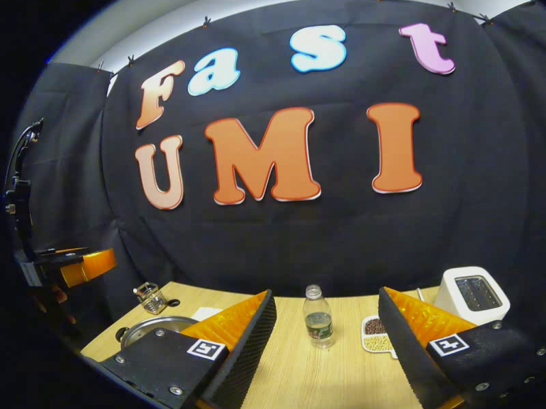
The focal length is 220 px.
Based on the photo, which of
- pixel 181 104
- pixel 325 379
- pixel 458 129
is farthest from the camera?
pixel 181 104

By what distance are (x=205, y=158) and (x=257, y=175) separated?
7.80 inches

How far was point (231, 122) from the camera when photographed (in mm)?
641

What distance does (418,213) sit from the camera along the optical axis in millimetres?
509

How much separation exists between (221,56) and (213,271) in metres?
0.877

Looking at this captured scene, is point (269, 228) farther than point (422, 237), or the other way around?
point (269, 228)

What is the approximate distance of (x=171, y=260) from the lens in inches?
33.87

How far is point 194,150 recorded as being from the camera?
0.714 metres

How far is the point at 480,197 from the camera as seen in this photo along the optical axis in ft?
1.317

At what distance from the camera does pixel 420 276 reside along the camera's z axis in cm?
53.8

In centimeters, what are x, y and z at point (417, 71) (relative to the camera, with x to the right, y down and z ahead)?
(36.9, -43.5, 42.2)

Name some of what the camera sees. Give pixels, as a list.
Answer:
- water bottle (317,318)
- white toaster (472,294)
- wire basket (151,296)

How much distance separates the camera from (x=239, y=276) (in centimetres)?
79.0

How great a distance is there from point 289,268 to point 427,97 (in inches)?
28.70

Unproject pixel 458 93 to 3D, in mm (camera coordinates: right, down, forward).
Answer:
(478, -364, 380)

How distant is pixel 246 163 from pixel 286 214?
212 millimetres

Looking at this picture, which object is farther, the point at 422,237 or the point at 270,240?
the point at 270,240

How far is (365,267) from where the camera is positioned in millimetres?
619
